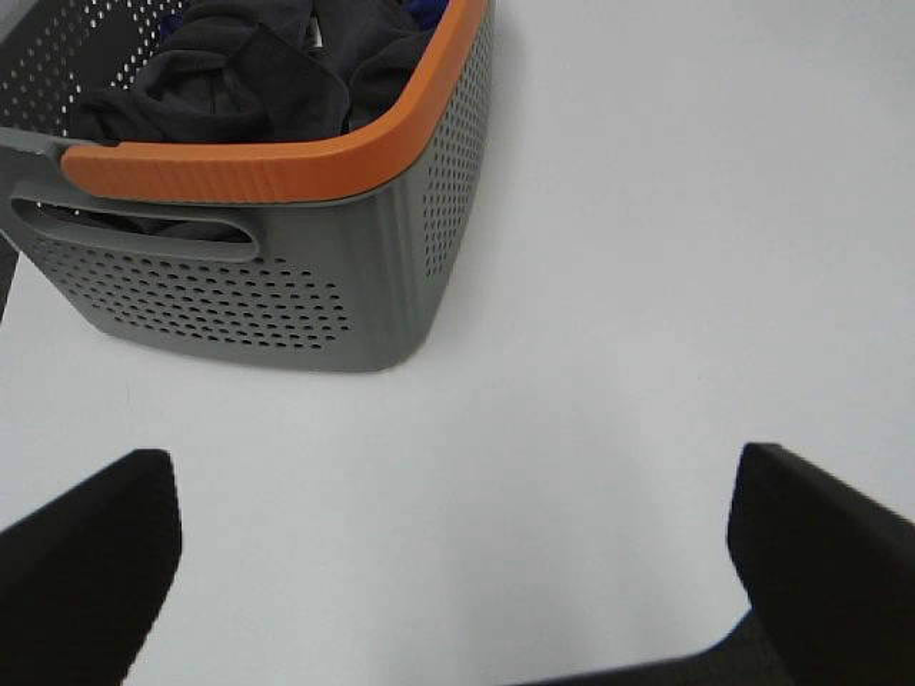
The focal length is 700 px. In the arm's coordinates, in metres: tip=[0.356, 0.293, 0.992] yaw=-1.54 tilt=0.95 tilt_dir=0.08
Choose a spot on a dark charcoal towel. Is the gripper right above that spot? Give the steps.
Dark charcoal towel: at (250, 70)
Going straight down, the gripper lands at: (483, 679)
Offset right in the picture ≈ -0.141 m
Offset up in the picture ≈ 0.348 m
Picture right, in the arm's axes = (cos(yaw), sin(yaw)) = (cos(-1.54), sin(-1.54)) = (0.031, -1.000)
Picture up, in the arm's axes = (-sin(yaw), cos(yaw)) = (1.000, 0.031)
Move = offset right * picture right + offset up * picture up = -0.141 * (0.031, -1.000) + 0.348 * (1.000, 0.031) = (0.344, 0.152) m
New position = tip + move = (0.356, 0.293) + (0.344, 0.152) = (0.700, 0.445) m
Distance to move = sqrt(0.344^2 + 0.152^2) = 0.376 m
Lined up (within 0.02 m)? 0.376 >= 0.02, so no
